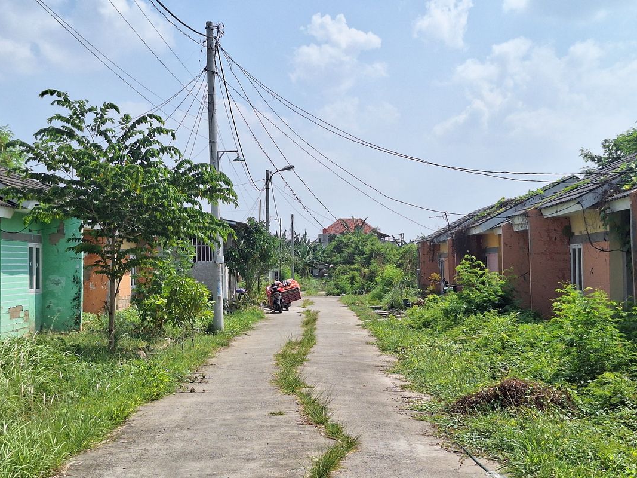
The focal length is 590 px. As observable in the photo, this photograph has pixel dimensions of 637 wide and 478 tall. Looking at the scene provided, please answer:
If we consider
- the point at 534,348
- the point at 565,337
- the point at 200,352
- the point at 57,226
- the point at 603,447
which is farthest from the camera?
the point at 57,226

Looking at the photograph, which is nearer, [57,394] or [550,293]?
[57,394]

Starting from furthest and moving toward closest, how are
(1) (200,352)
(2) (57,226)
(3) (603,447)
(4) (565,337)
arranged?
(2) (57,226)
(1) (200,352)
(4) (565,337)
(3) (603,447)

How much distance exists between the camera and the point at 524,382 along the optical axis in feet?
23.8

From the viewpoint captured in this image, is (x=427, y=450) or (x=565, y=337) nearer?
(x=427, y=450)

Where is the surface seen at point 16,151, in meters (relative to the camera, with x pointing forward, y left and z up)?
(10.57, 5.44, 1.57)

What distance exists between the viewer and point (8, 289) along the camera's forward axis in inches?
484

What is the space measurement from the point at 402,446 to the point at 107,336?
28.1ft

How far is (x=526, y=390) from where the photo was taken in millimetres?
7093

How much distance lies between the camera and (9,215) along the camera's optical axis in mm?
11564

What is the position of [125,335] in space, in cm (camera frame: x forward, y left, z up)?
(1299, 427, -213)

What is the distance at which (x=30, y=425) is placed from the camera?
5.84m

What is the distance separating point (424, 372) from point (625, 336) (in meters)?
3.11

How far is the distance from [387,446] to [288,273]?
42732 mm

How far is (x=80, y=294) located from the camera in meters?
14.6

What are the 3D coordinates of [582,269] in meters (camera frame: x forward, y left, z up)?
(13.73, -6.09, -0.71)

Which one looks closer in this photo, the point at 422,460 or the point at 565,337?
the point at 422,460

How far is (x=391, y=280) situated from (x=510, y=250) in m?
15.7

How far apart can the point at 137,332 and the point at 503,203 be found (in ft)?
42.5

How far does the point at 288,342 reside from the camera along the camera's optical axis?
14.6 m

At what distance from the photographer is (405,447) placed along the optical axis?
19.1 feet

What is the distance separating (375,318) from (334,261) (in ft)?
87.9

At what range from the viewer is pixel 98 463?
530 cm
